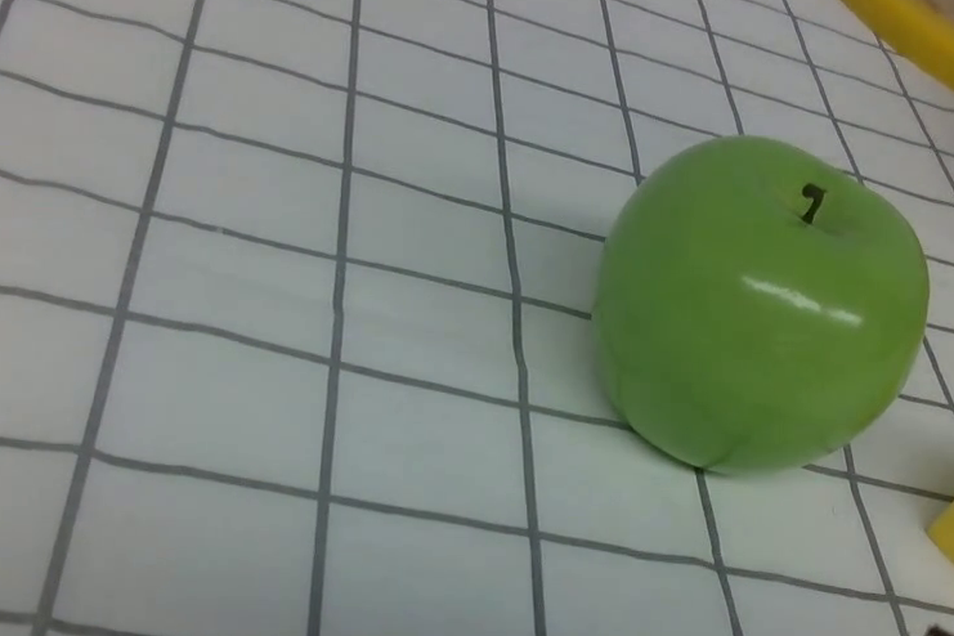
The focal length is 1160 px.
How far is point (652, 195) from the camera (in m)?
0.259
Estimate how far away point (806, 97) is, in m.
0.452
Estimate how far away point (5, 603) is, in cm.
19.1
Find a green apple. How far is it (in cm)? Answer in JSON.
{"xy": [761, 301], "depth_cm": 24.0}
